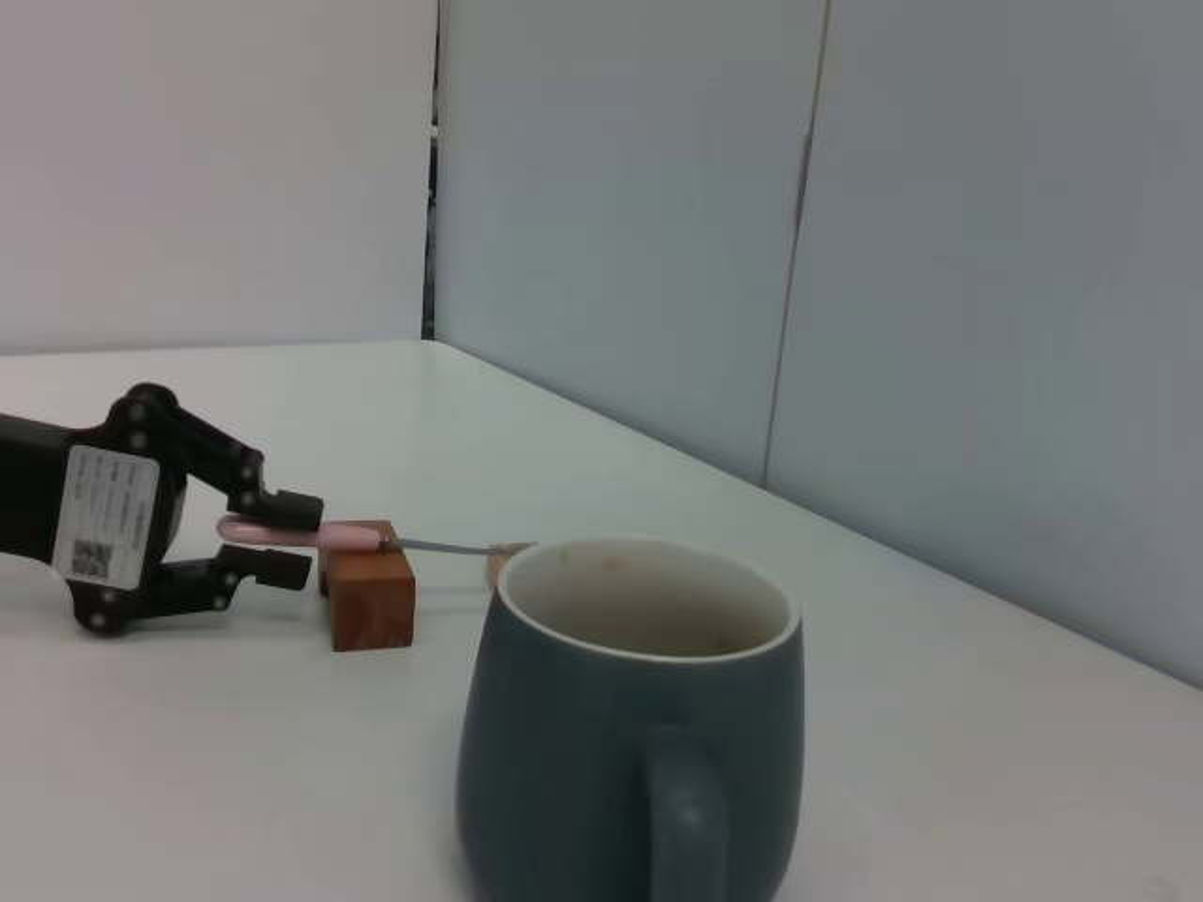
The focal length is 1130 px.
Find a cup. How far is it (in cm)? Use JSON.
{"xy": [632, 743], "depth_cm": 25.4}
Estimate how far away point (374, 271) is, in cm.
91.6
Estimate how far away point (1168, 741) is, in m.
0.429
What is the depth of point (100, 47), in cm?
75.9
